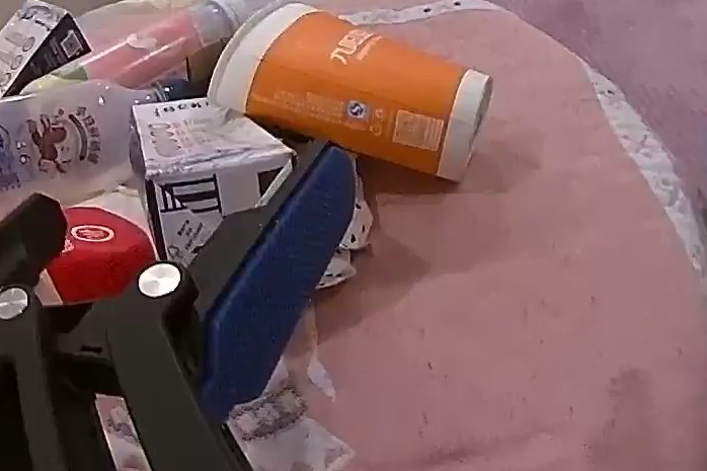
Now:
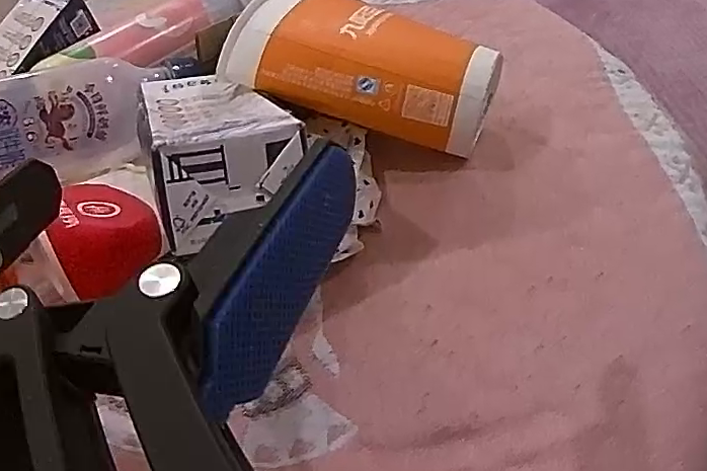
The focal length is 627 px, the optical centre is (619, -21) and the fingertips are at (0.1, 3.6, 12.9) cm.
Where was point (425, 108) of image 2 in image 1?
[416, 133]
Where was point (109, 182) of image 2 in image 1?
[103, 206]
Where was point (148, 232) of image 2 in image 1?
[143, 256]
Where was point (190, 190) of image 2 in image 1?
[184, 219]
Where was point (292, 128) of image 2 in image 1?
[283, 157]
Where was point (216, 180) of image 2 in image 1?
[209, 209]
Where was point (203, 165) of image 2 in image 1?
[196, 194]
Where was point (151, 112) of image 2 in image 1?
[143, 138]
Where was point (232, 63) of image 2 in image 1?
[223, 87]
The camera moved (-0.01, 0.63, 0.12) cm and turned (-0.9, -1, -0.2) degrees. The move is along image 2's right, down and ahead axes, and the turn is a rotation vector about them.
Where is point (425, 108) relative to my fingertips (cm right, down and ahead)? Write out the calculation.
Same point in image 1: (416, 133)
Lens distortion: too large to triangulate
Depth ≈ 24.7 cm
Right of the camera ≈ -8.0 cm
Down from the camera ≈ 5.4 cm
Offset = (right, down, depth) - fingertips = (-8.0, 5.4, 24.7) - (0.1, 3.6, 12.9) = (-8.1, 1.8, 11.8) cm
Would closing now pinch that exact spot? no
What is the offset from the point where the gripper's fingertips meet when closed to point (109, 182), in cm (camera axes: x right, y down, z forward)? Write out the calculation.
Same point in image 1: (103, 206)
Lens distortion: too large to triangulate
Depth ≈ 20.3 cm
Right of the camera ≈ -23.3 cm
Down from the camera ≈ 9.3 cm
Offset = (right, down, depth) - fingertips = (-23.3, 9.3, 20.3) - (0.1, 3.6, 12.9) = (-23.4, 5.7, 7.4) cm
Would closing now pinch that exact spot? no
